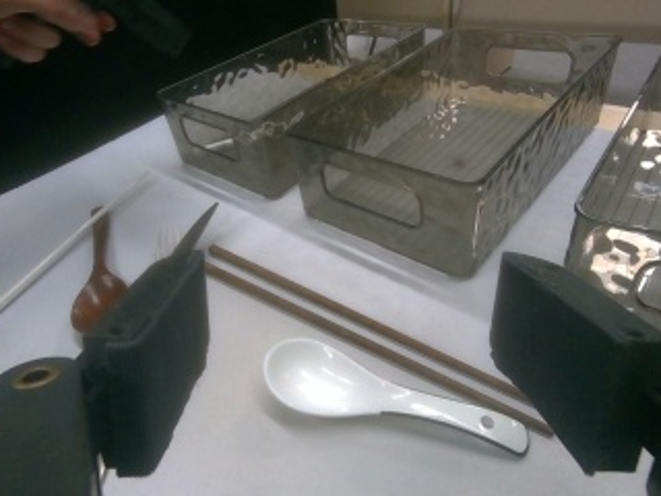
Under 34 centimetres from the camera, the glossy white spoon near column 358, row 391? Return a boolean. true
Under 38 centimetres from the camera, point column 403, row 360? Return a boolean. true
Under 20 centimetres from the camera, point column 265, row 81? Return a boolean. false
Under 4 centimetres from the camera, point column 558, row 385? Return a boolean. false
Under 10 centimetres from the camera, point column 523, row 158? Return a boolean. false
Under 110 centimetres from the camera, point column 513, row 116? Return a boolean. true
